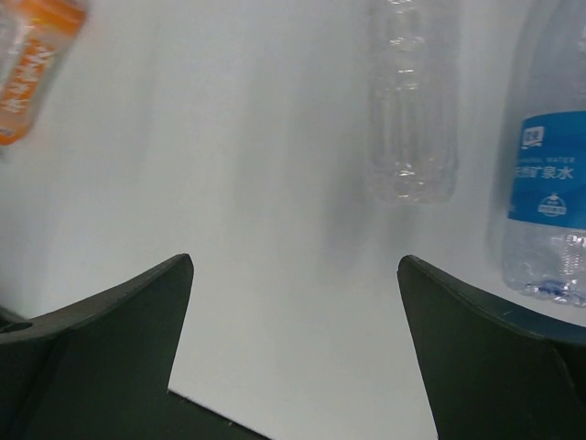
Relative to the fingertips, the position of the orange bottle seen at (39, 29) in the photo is higher.
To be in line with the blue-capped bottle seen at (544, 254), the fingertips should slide 14.4 cm right.
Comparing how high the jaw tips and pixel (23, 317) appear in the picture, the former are higher.
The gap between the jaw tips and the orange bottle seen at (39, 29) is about 36.2 cm.
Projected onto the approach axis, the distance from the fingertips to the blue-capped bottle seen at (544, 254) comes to 3.4 cm.
